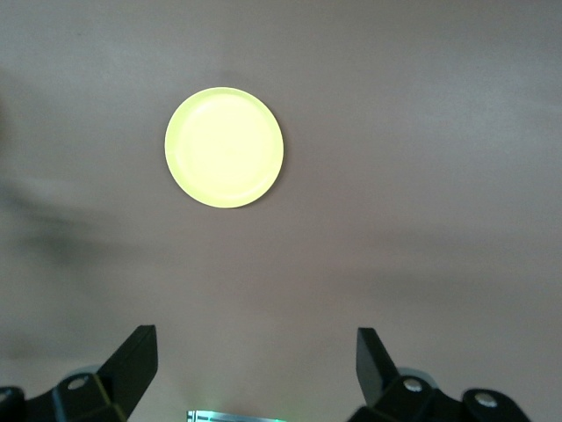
[INFO] the yellow plate est. width: 7 inches
